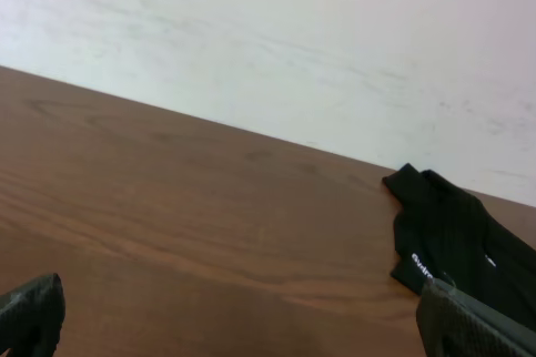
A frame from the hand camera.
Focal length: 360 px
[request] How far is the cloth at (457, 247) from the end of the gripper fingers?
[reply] 427 millimeters
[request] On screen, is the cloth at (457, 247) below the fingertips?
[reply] no
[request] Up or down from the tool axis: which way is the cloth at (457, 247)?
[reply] down
